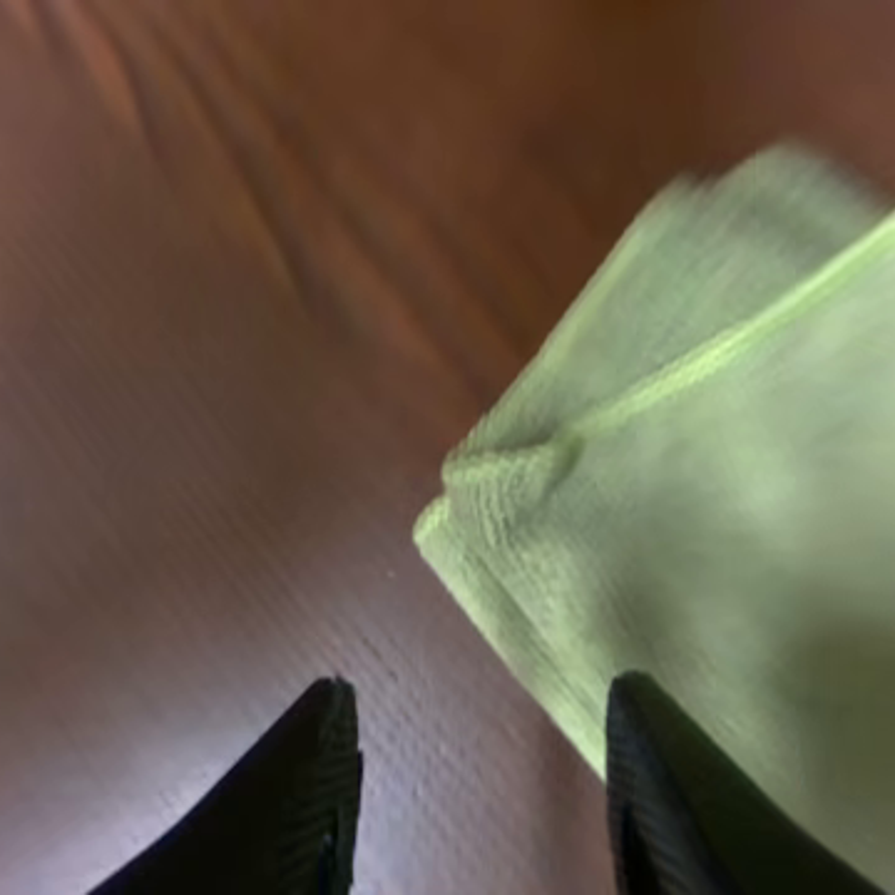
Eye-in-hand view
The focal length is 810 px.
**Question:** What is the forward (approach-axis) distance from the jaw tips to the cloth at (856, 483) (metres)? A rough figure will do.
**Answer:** 0.08

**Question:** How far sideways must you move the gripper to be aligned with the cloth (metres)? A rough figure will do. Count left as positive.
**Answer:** -0.08

